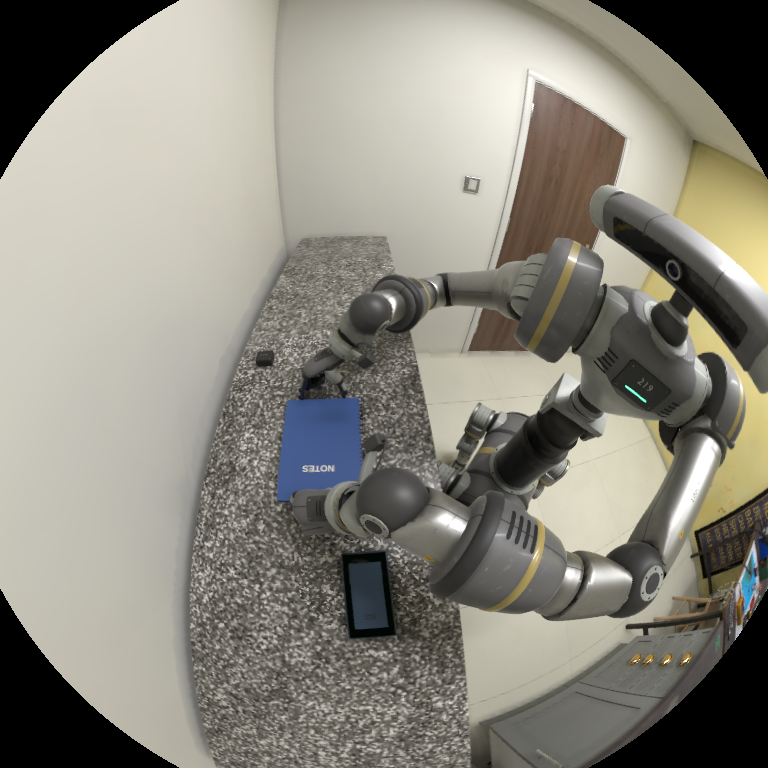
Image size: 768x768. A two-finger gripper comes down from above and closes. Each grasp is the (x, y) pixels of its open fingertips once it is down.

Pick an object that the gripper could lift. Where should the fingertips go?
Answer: [[251, 362], [279, 358]]

